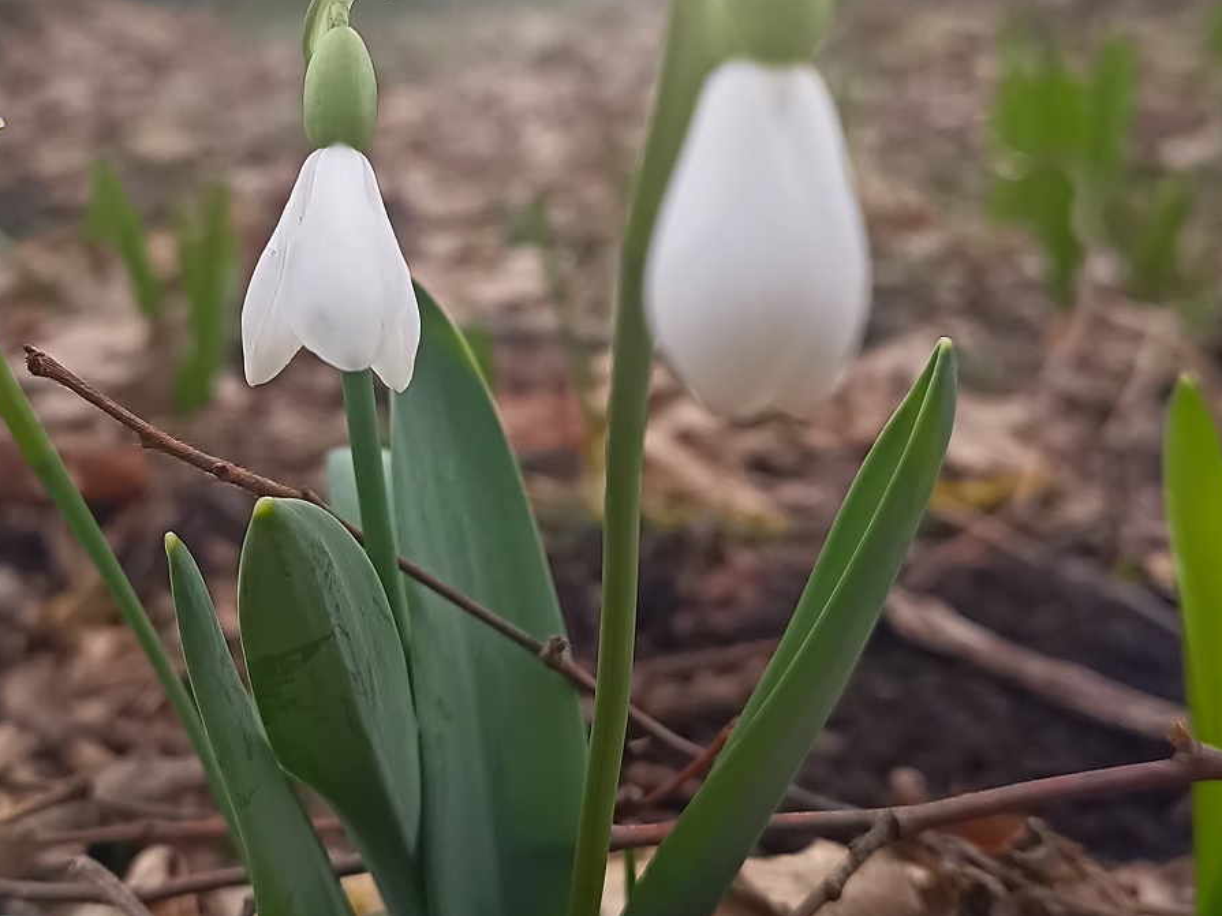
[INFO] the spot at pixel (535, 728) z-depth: 22.6 centimeters
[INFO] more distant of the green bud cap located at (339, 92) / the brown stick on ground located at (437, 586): The brown stick on ground
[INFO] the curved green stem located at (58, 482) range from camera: 20.6 centimeters
